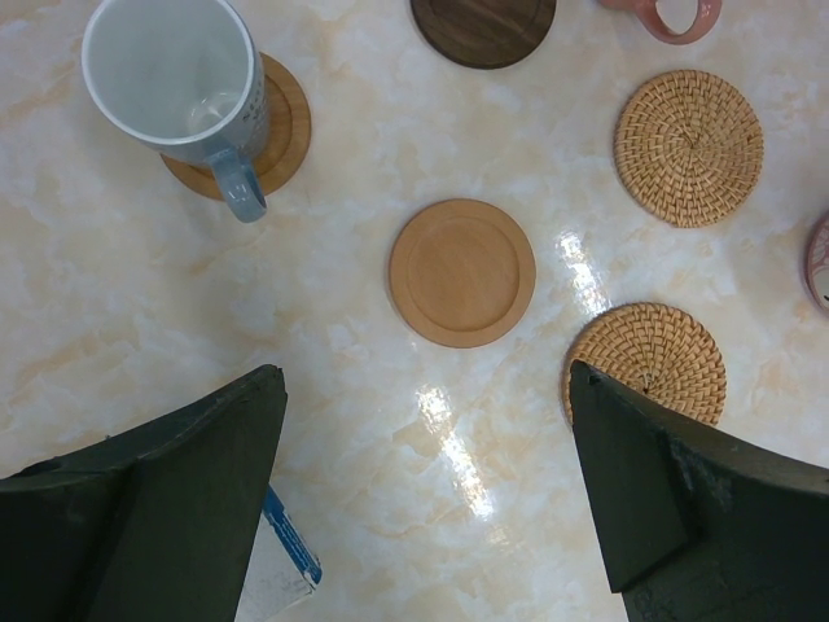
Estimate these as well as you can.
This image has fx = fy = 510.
Question: Looking at this shot, is the smooth tan coaster located at [461, 264] on the right side of the fingertips? Answer in JSON.
Answer: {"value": true}

Question: Does the pink cup lie to the left of the gripper? Answer in JSON.
Answer: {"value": false}

Question: The smooth tan coaster located at [461, 264] stays where it is. Does the pink cup need to move up or down in the image to get there? Answer in JSON.
Answer: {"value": "down"}

